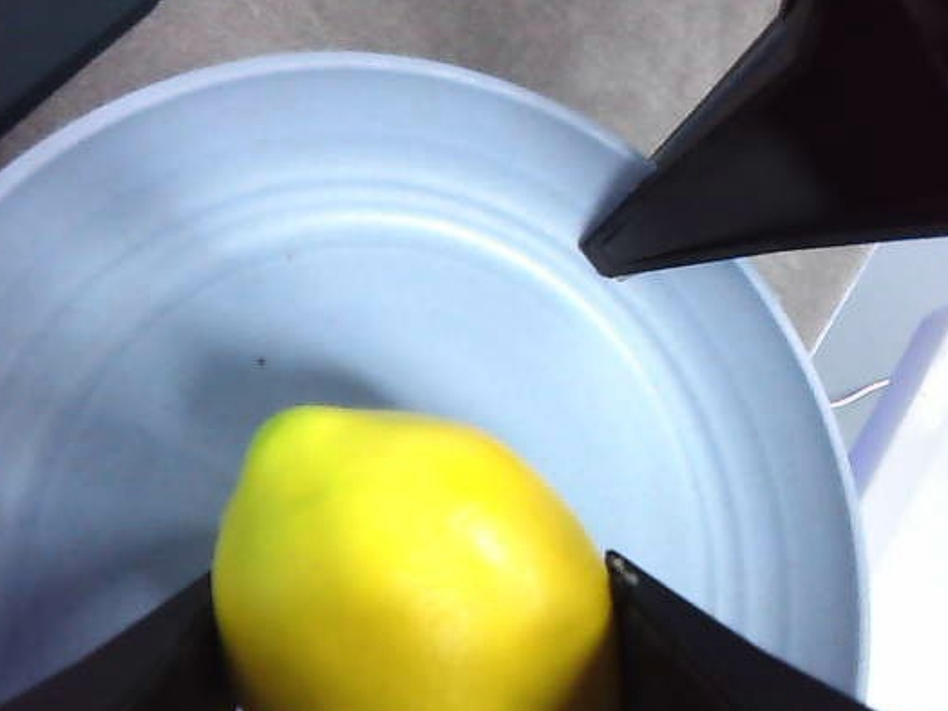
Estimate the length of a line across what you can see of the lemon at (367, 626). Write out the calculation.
True span ≈ 5.4 cm
Endpoints: (219, 626), (612, 626)
Span in pixels = 612 - 219 = 393 px
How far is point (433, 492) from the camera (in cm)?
10.6
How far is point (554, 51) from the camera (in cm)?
33.1
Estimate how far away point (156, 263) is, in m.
0.19
